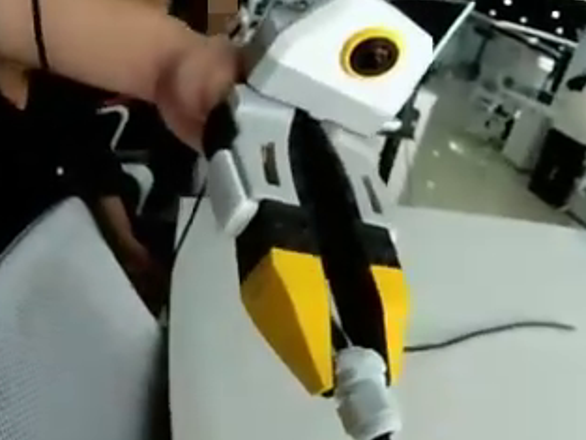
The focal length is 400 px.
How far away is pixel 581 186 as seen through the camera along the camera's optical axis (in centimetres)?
236.1

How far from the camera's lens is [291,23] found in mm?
153

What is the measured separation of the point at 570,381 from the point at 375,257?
1.373 ft

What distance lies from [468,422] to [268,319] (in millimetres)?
302

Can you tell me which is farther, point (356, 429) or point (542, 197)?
point (542, 197)

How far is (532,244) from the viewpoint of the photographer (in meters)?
0.69

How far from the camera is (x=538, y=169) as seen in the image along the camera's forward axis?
308.8 centimetres

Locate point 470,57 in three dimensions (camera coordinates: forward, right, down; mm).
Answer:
(4893, 2317, -2429)

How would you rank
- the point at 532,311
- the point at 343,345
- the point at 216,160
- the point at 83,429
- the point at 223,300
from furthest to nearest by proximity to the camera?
the point at 532,311, the point at 223,300, the point at 83,429, the point at 216,160, the point at 343,345

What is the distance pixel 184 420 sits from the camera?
298 mm

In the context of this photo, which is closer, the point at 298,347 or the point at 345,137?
the point at 298,347

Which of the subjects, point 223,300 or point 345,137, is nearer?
point 345,137

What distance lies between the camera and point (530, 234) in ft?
2.37

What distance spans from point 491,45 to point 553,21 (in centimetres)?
98.3

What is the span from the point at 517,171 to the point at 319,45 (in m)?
4.03

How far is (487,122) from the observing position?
4.10m

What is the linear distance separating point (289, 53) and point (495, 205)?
116.11 inches

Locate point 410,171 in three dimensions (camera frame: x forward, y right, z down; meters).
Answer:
(2.884, 0.868, -0.383)

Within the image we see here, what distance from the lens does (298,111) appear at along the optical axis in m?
0.19

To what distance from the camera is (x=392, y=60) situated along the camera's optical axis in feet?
0.54

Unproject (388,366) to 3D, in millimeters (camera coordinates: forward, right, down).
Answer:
(135, 34, 53)

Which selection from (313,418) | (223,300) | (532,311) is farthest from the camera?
(532,311)

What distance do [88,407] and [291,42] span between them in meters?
0.28
